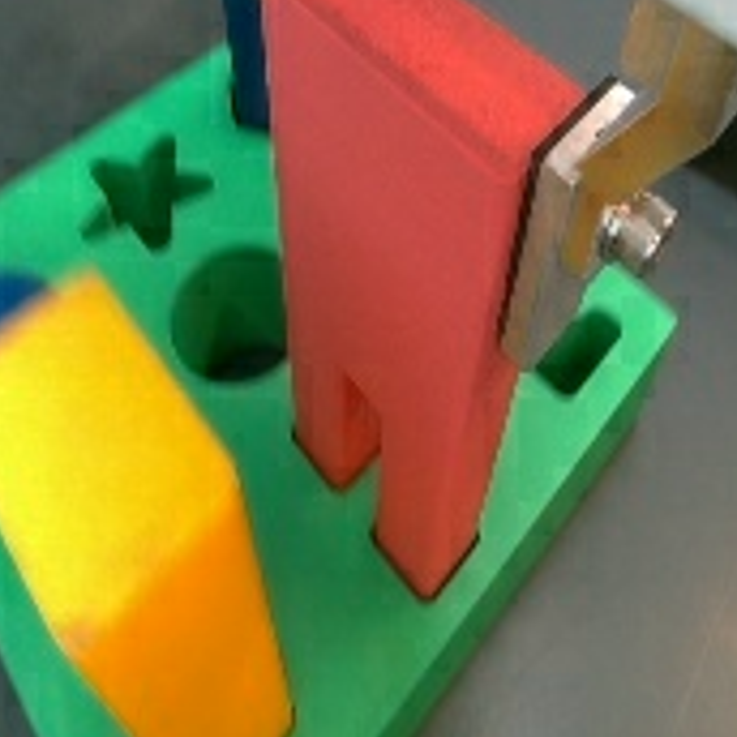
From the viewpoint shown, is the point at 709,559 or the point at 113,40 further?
the point at 113,40

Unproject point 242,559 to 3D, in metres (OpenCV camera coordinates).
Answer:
(-0.022, 0.025, 0.120)

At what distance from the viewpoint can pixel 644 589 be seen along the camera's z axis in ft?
0.85

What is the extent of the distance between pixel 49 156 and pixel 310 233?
250 millimetres

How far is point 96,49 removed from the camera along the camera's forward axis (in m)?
0.36

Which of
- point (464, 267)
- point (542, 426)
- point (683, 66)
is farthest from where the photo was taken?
point (542, 426)

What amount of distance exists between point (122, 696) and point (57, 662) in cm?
10.0

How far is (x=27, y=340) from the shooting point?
0.396 ft

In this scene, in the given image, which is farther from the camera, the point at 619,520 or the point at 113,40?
the point at 113,40

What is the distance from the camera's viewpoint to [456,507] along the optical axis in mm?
176

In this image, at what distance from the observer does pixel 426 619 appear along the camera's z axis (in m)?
0.20

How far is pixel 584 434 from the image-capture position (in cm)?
23.1

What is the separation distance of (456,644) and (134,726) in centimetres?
11.7

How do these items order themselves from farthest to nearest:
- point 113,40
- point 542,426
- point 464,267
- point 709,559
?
point 113,40
point 709,559
point 542,426
point 464,267

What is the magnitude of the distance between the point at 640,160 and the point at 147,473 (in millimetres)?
84

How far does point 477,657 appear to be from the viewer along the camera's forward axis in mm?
247

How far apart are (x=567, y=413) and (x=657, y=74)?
14.9 centimetres

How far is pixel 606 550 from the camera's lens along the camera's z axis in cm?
26.6

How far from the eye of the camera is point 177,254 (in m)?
0.27

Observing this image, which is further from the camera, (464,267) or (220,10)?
(220,10)

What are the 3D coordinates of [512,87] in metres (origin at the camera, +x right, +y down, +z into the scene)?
(0.024, -0.036, 0.112)

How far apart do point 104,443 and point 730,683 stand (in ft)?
0.76

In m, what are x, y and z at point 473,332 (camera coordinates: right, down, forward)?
(0.020, -0.005, 0.127)
